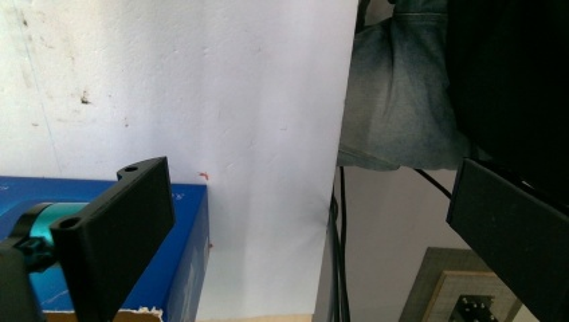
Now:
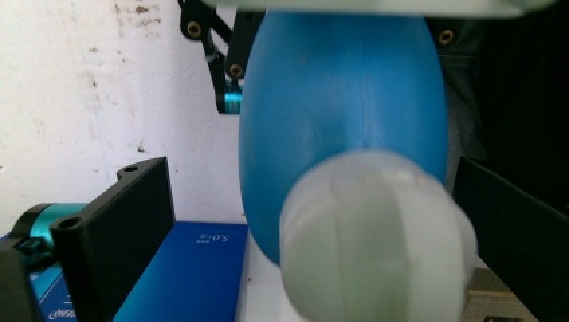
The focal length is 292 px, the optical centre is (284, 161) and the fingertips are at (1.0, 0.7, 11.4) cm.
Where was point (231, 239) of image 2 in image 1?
[186, 198]
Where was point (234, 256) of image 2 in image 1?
[187, 215]
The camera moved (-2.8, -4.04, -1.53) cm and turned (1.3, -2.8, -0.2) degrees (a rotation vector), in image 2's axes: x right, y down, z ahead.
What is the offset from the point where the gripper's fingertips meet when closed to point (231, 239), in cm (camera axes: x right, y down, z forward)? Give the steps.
In image 1: (186, 198)
Lens distortion: small
Corrected for the turn = (186, 198) rotated by (-1.3, 2.8, 0.2) degrees = (201, 204)
Parallax in y = 204 - 239 = -35 px
Pixels from centre = 204 - 161 = 43 px
Depth = (focal length * move down - pixels from centre * move ahead) / parallax = (292 * (-4.04) - 43 * (-1.53)) / (-35) = (-1179.68 - (-65.79)) / (-35) = -1113.89 / (-35) = 31.8 cm
Right of the camera = (x - centre x) * depth / focal length = (231 - 284) * 31.8 / 292 = -5.8 cm
Down from the camera = (y - centre y) * depth / focal length = (239 - 161) * 31.8 / 292 = 8.5 cm
From the fingertips = (right, down, depth) - fingertips = (-5.8, 8.5, 31.8) - (1.0, 0.7, 11.4) = (-6.8, 7.8, 20.4) cm
If I closed now, would that point be between the fingertips? no
